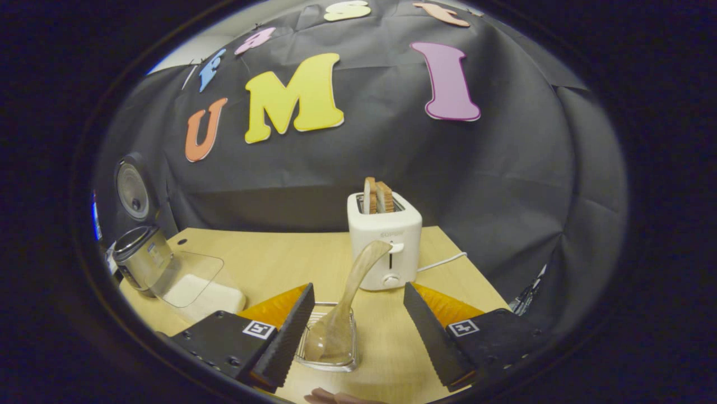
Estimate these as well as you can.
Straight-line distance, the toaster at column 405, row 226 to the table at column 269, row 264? ~35.3 cm
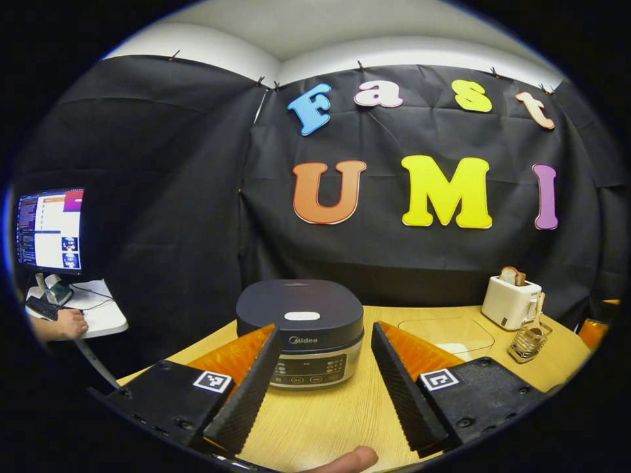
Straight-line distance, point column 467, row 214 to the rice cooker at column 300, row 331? ~67.2 cm
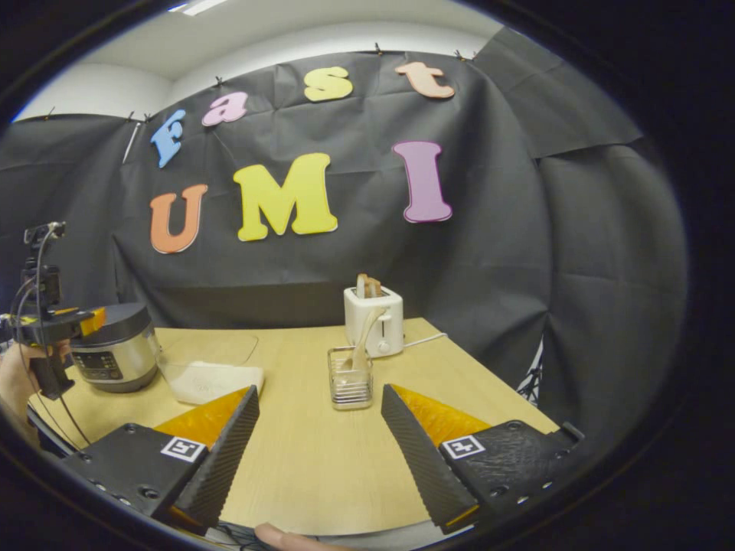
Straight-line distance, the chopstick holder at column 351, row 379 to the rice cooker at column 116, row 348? ~47.2 cm
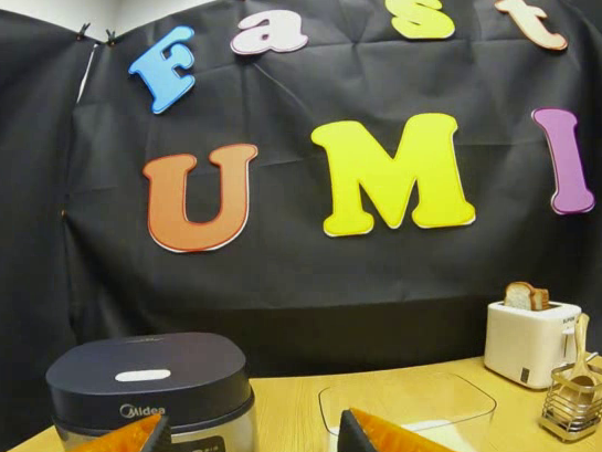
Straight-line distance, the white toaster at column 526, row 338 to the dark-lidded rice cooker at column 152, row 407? ~58.7 cm
